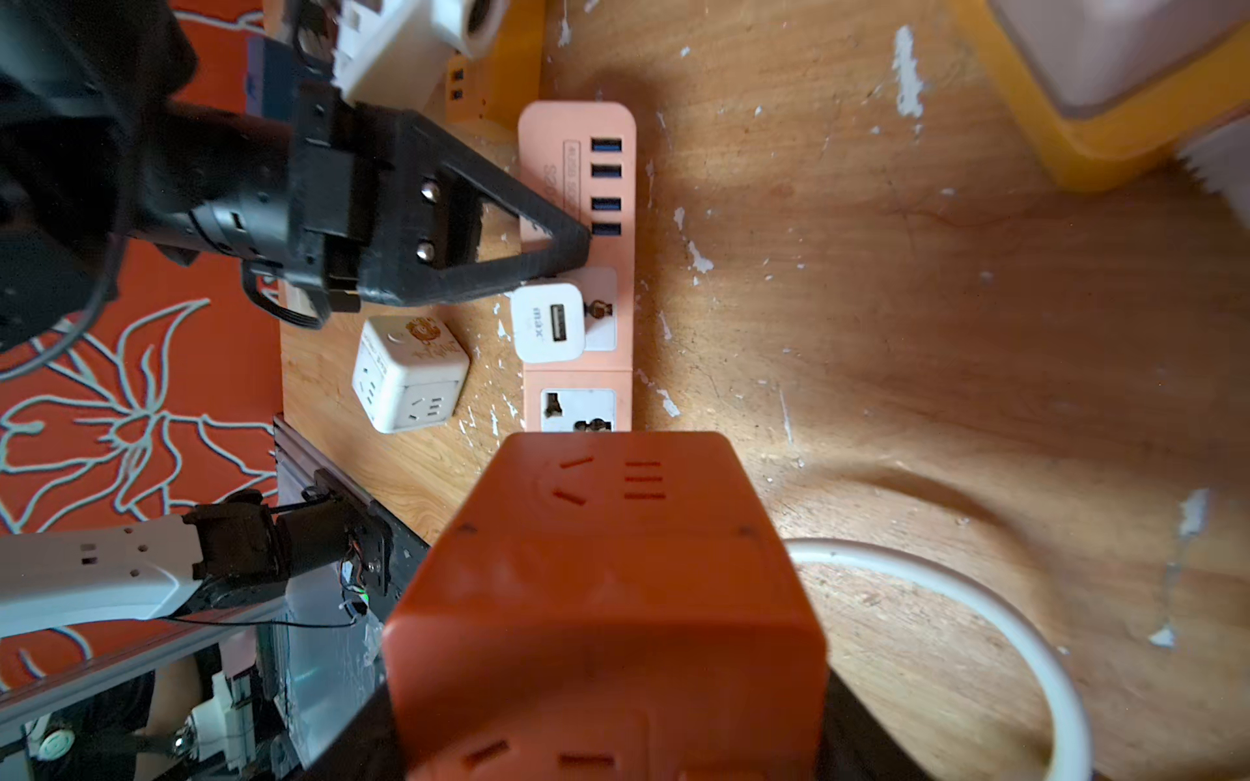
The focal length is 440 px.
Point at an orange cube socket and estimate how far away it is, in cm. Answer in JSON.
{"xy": [602, 574], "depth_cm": 6.5}
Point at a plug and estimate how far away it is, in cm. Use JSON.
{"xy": [549, 323], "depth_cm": 17.9}
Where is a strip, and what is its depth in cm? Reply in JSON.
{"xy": [579, 399], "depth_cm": 19.8}
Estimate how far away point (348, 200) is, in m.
0.16
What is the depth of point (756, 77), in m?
0.17
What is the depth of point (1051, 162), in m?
0.12
